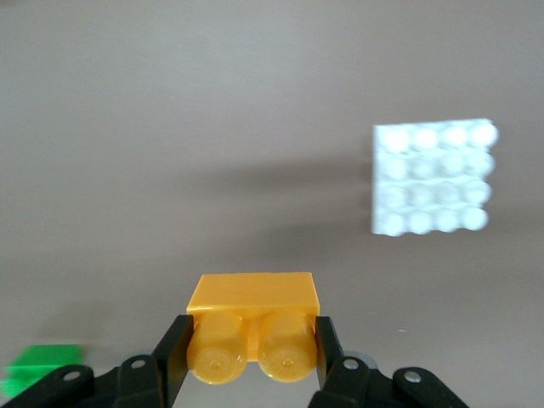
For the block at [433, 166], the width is 128 mm.
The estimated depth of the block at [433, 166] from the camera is 362 mm.
